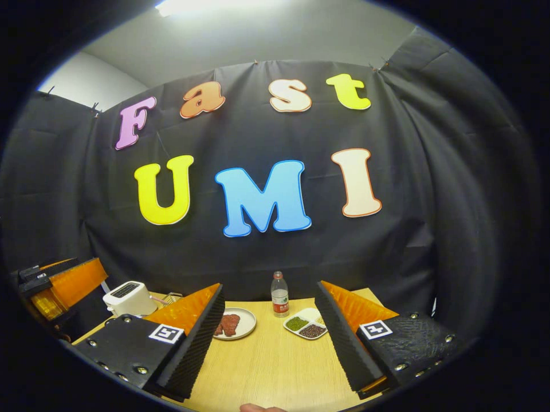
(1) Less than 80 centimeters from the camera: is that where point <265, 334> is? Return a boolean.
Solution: True
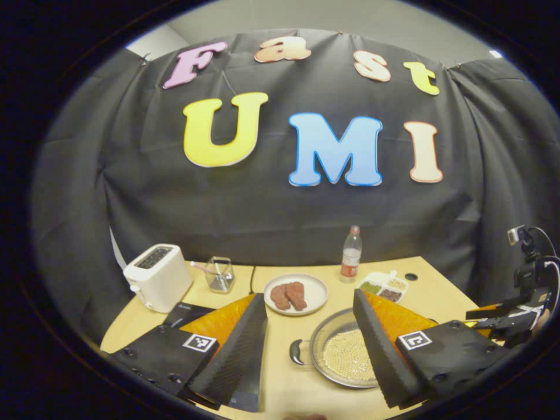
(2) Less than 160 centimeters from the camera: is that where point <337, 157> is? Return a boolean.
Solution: True
